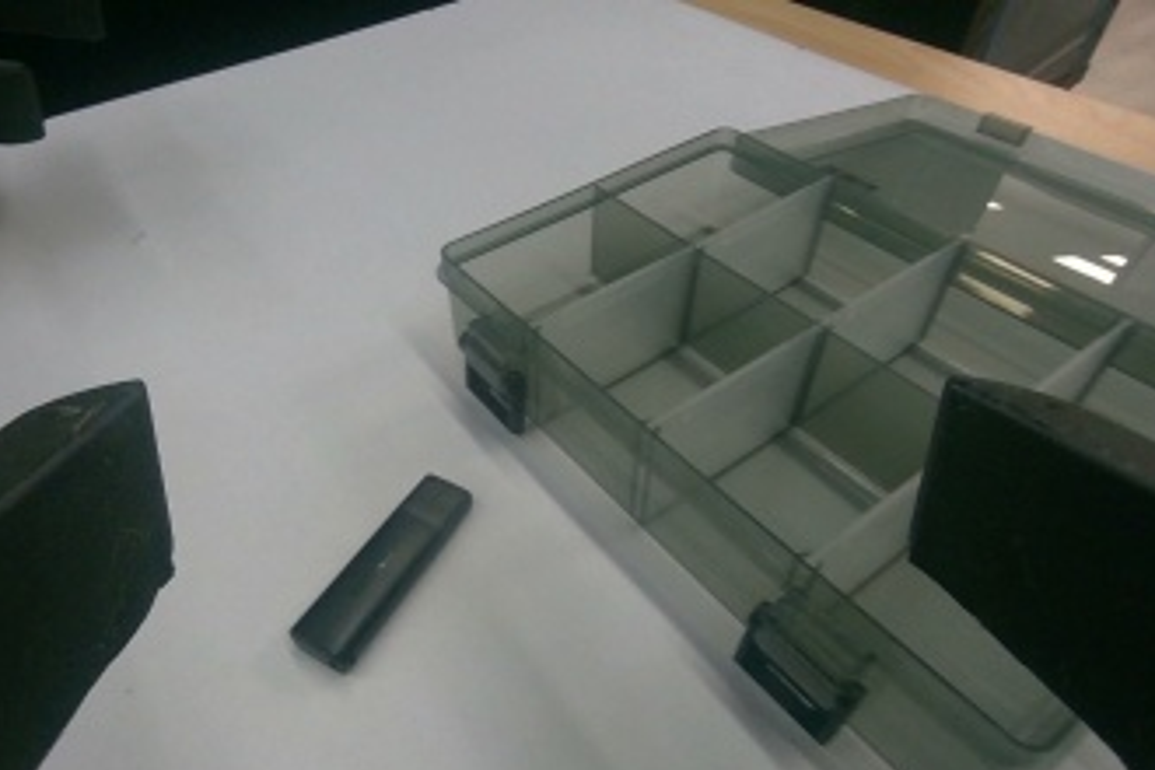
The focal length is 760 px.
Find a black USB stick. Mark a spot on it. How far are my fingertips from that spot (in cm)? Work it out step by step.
Where the fingertips would meet: pixel (544, 478), depth ≈ 11.2 cm
Black USB stick: pixel (334, 631), depth ≈ 18.9 cm
Forward = object depth - fingertip depth = 18.9 - 11.2 = 7.7 cm
Right of the fingertips ≈ -4.6 cm
Down from the fingertips ≈ 4.4 cm
Total distance = sqrt(forward^2 + right^2 + down^2) = sqrt(7.7^2 + (-4.6)^2 + 4.4^2) = 10.0 cm
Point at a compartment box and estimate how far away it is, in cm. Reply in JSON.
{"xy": [726, 313], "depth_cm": 23.7}
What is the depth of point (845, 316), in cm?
21.2
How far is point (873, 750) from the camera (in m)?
0.17
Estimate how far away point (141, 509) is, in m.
0.08
